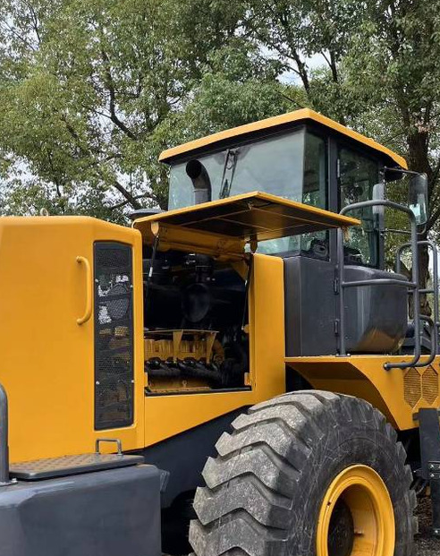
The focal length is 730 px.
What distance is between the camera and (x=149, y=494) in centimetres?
308

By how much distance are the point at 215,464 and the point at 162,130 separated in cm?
1183

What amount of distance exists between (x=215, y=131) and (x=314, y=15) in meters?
3.09

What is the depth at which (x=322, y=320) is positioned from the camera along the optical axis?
4.63m

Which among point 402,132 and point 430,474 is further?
point 402,132

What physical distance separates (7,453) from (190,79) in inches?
554

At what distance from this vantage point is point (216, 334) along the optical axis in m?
4.33

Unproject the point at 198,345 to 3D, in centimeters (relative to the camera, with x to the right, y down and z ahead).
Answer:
(-12, 39, 423)

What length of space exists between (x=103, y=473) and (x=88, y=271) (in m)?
0.88

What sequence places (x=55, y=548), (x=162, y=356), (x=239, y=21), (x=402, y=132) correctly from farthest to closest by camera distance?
(x=239, y=21) → (x=402, y=132) → (x=162, y=356) → (x=55, y=548)

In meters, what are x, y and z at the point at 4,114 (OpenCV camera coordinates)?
(-4.63, -3.52, 16.26)

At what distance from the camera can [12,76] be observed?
19.7 metres

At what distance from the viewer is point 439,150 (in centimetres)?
1623

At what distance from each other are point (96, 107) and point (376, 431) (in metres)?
15.4

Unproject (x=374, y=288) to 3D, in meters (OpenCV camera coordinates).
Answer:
(1.01, 0.07, 4.74)

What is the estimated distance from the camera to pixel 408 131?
12712 millimetres

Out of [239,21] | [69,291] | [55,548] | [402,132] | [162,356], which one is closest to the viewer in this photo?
[55,548]

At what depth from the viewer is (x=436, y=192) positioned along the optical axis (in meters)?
16.8

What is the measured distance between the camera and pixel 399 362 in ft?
15.2

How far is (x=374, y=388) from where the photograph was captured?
4.42 metres

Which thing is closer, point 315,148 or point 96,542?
point 96,542

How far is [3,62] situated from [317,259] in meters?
18.2

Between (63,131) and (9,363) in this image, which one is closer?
(9,363)
